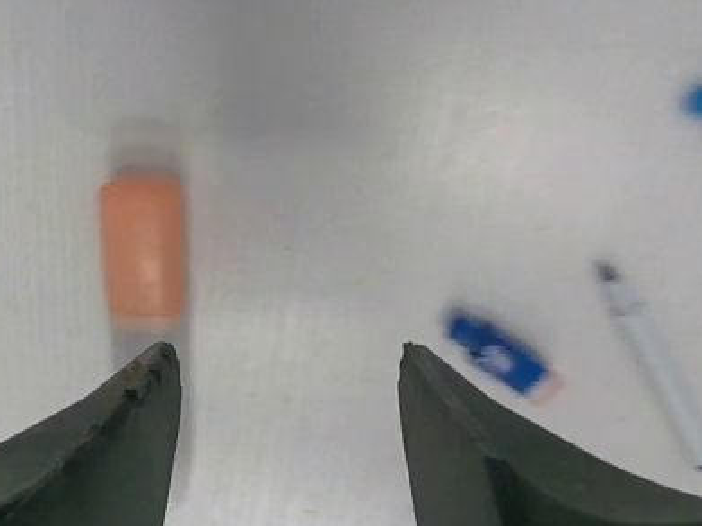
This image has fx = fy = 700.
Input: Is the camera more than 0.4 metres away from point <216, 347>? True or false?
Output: False
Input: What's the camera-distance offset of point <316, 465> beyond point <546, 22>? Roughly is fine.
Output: 0.05 metres
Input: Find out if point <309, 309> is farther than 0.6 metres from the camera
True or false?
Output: False
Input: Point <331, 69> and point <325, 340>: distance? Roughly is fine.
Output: 0.09 metres
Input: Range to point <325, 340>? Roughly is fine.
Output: 0.23 metres
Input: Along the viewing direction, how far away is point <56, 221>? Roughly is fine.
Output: 0.21 metres
